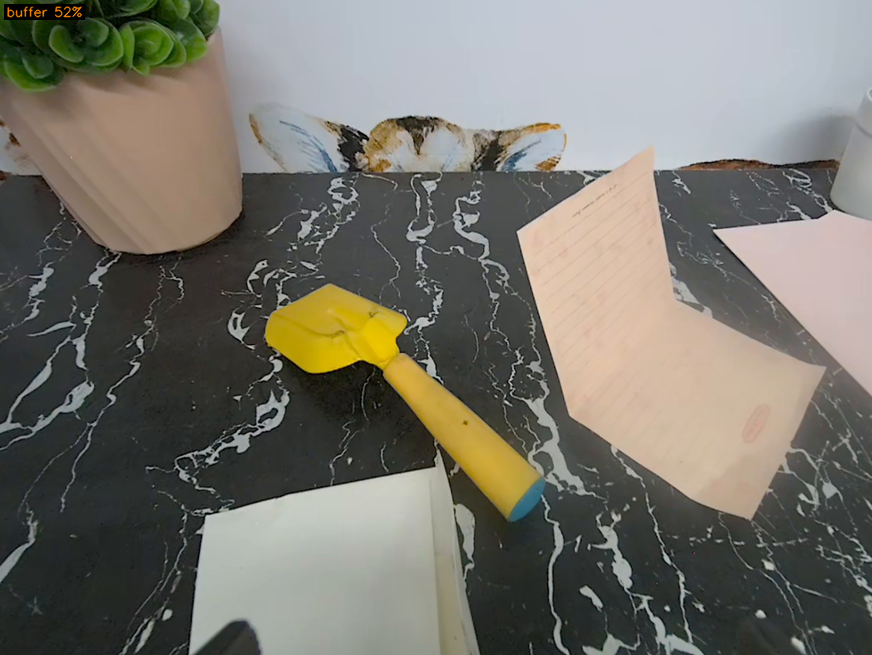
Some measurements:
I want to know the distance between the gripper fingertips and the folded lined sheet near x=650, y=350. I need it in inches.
11 inches

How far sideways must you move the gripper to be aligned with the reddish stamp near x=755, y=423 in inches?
6 inches to the right

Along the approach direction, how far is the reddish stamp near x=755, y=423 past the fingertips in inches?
7 inches

